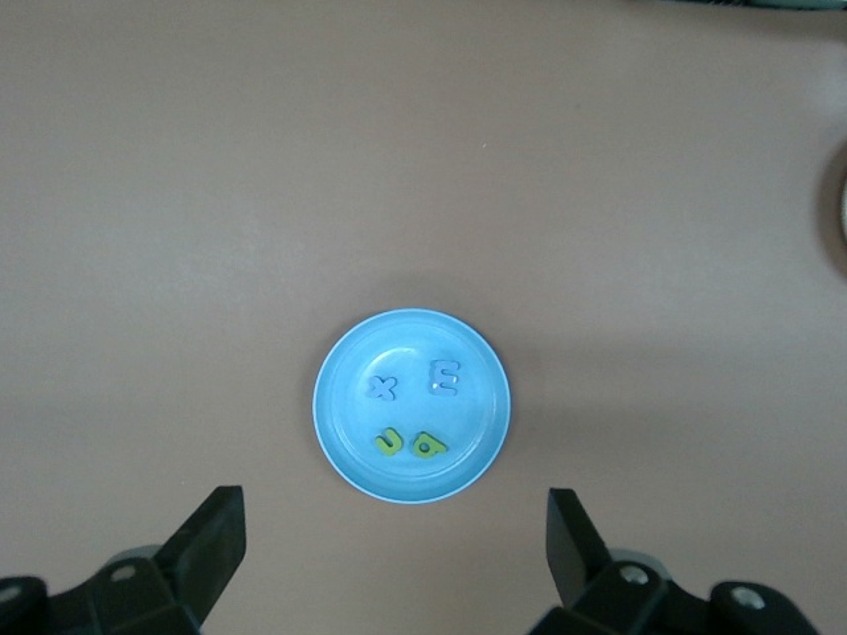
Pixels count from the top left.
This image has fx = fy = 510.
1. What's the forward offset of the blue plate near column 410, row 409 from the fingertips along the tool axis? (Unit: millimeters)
373mm
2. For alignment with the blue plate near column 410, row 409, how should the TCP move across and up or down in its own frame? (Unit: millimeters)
left 8mm, down 62mm
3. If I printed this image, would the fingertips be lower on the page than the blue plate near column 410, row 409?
yes
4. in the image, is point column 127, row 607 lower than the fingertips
yes
